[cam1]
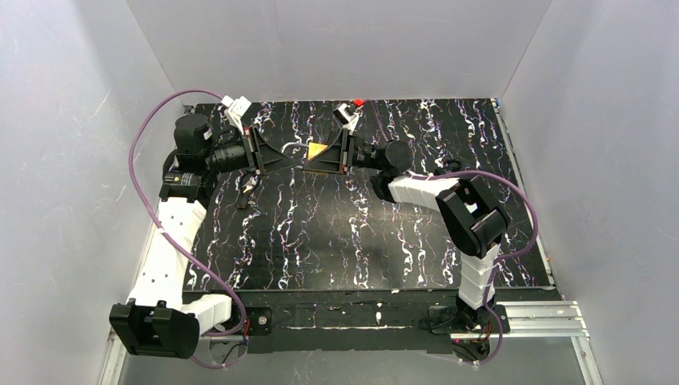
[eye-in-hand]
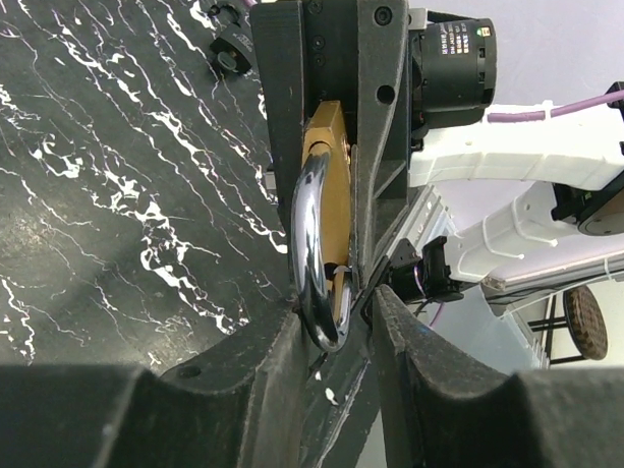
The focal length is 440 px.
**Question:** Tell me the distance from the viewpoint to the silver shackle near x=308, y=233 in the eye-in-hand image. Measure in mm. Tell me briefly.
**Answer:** About 121 mm from the camera.

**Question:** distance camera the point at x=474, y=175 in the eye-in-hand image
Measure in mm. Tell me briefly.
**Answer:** Looks like 361 mm.

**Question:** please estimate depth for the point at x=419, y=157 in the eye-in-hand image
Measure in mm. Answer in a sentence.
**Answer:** It's roughly 334 mm from the lens.

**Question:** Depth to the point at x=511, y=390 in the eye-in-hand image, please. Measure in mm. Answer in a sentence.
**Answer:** It's roughly 36 mm from the lens.

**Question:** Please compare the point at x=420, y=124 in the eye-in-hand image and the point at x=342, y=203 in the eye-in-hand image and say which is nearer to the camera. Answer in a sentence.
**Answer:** It looks like the point at x=342, y=203 in the eye-in-hand image is nearer.

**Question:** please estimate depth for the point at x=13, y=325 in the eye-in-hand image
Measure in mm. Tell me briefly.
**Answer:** 367 mm, roughly.

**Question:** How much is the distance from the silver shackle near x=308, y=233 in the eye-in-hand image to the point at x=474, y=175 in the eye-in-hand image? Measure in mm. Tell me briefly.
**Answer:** roughly 282 mm

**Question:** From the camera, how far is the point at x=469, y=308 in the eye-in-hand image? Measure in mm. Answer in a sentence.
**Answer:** I'd say 872 mm.

